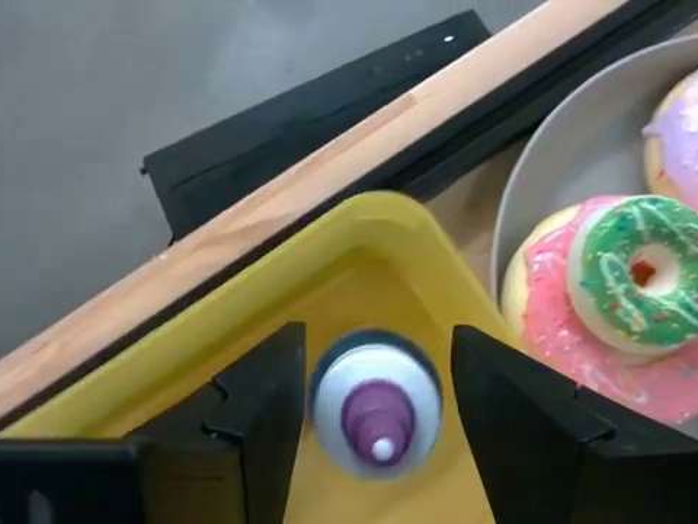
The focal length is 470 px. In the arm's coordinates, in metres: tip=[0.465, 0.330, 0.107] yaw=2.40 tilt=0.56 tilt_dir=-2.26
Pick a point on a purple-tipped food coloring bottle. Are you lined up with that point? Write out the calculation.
Purple-tipped food coloring bottle: at (375, 405)
Spot straight below the gripper: (388, 348)
Offset right in the image: about -0.004 m
Offset up in the image: about -0.012 m
Image right, in the arm's axes = (cos(yaw), sin(yaw)) = (cos(2.40), sin(2.40)) = (-0.737, 0.675)
Image up, in the arm's axes = (-sin(yaw), cos(yaw)) = (-0.675, -0.737)
Move = offset right * image right + offset up * image up = -0.004 * (-0.737, 0.675) + (-0.012) * (-0.675, -0.737) = (0.011, 0.006) m
New position = tip + move = (0.465, 0.330) + (0.011, 0.006) = (0.476, 0.336) m
Length of the move = sqrt(0.011^2 + 0.006^2) = 0.013 m
Lined up (within 0.02 m)? 0.013 < 0.02, so yes
